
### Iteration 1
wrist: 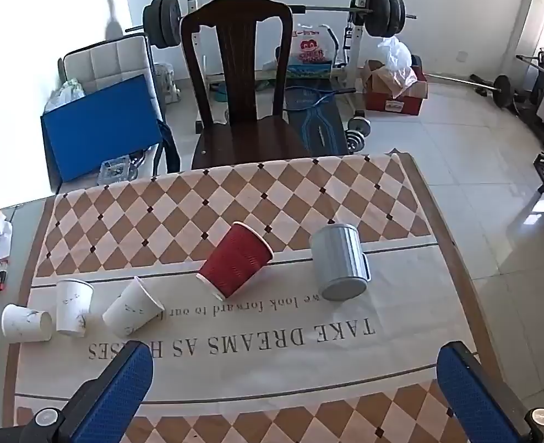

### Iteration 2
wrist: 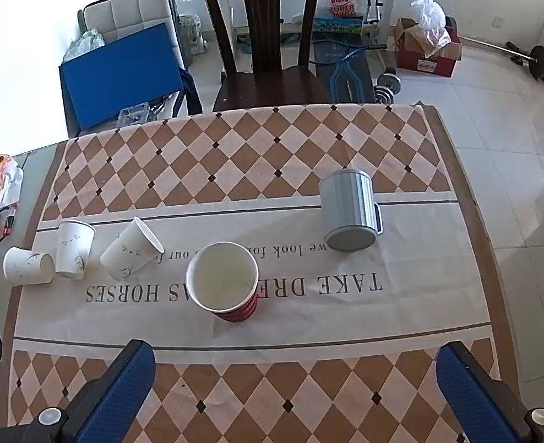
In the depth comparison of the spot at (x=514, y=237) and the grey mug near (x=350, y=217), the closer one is the grey mug near (x=350, y=217).
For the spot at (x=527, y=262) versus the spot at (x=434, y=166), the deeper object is the spot at (x=527, y=262).
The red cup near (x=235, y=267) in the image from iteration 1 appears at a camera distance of 53 cm.
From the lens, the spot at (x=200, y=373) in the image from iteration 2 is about 45 cm away.
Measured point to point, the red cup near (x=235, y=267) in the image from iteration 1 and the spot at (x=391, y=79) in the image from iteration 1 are 190 cm apart.
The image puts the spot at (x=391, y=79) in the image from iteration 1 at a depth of 194 cm.
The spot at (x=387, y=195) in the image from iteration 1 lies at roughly 70 cm from the camera.
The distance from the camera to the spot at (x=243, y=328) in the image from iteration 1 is 53 cm.
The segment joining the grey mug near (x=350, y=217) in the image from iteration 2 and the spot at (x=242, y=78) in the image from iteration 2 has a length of 108 cm.
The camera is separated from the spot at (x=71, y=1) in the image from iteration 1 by 114 cm.
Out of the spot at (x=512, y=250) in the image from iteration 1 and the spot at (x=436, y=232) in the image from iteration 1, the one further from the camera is the spot at (x=512, y=250) in the image from iteration 1.
